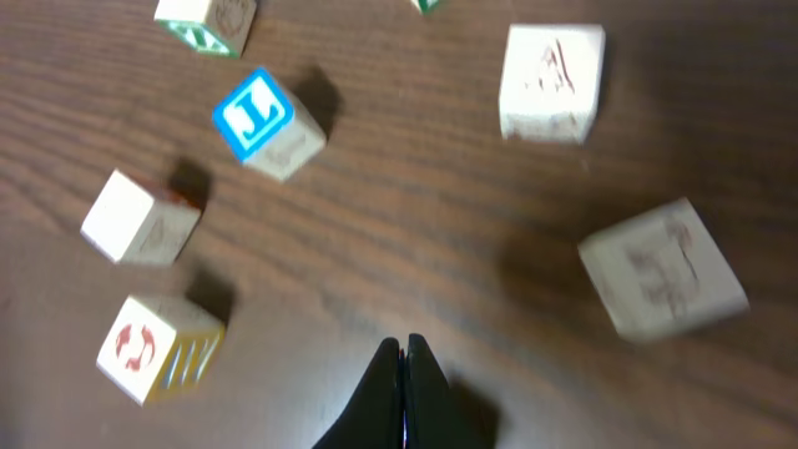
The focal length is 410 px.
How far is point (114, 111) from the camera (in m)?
0.231
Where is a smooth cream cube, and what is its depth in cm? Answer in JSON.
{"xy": [555, 51], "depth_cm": 13.4}
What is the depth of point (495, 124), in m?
0.167
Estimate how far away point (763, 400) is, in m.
0.126
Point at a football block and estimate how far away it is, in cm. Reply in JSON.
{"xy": [158, 349], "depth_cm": 15.8}
